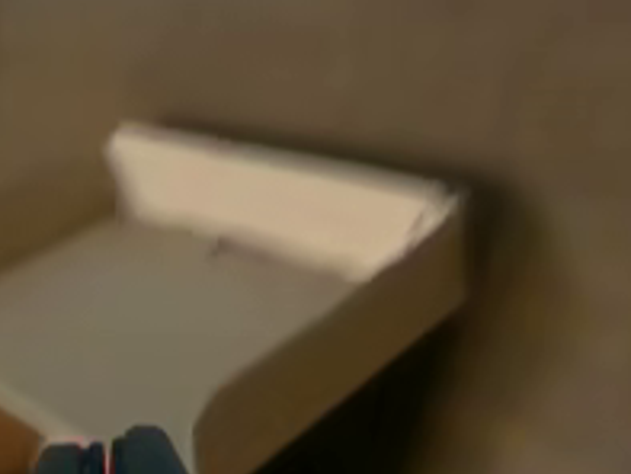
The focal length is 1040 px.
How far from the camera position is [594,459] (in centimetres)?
35.0

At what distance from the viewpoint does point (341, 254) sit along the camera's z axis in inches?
16.59

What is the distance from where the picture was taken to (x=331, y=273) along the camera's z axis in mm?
427

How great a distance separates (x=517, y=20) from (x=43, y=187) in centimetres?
21.9

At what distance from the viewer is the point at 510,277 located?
383mm

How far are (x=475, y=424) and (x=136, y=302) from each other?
138 mm

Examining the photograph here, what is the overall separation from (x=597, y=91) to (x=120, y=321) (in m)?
0.20

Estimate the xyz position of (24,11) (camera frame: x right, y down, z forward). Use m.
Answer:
(-0.180, -0.139, 0.617)

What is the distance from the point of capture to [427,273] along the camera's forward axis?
1.212 ft

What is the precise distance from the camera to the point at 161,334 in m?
0.40

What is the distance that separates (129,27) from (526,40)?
0.23 m

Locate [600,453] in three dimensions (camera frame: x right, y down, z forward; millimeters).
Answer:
(84, 65, 350)

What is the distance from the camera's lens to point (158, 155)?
47.7 cm

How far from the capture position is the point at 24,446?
48.5cm

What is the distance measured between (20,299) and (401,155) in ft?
0.56

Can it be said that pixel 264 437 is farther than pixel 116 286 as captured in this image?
No

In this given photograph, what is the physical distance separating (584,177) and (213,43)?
20.5 centimetres

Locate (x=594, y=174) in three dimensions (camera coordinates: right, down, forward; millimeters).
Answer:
(92, -22, 377)

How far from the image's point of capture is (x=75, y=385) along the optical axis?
367 millimetres
